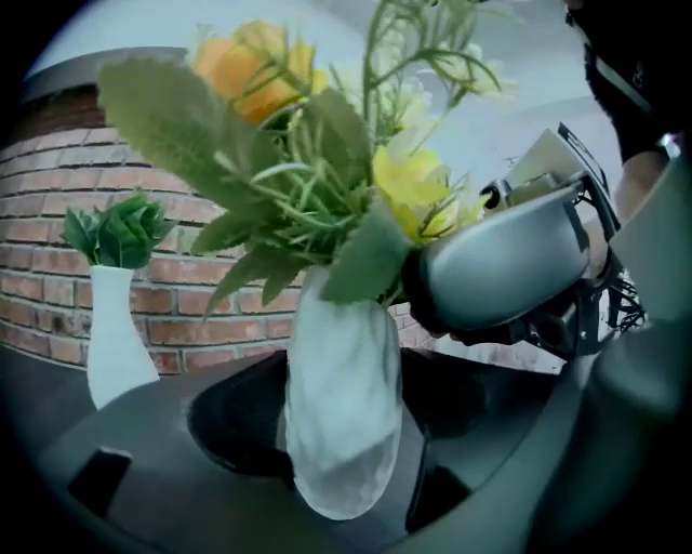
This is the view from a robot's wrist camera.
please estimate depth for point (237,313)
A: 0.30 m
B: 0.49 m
A: 0.30 m
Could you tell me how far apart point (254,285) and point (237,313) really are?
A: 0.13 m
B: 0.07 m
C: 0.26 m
B: 0.07 m
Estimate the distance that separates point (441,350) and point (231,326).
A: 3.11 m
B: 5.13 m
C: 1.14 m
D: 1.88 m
C: 1.14 m
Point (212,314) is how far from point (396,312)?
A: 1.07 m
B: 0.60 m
B: 0.60 m
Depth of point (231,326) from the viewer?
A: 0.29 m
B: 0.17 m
A: 0.29 m
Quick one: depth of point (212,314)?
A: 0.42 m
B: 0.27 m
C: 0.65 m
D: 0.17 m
B: 0.27 m
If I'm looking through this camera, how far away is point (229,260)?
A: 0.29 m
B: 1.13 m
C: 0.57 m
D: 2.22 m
A: 0.29 m
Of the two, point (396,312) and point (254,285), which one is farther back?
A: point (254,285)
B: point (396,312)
B: point (396,312)
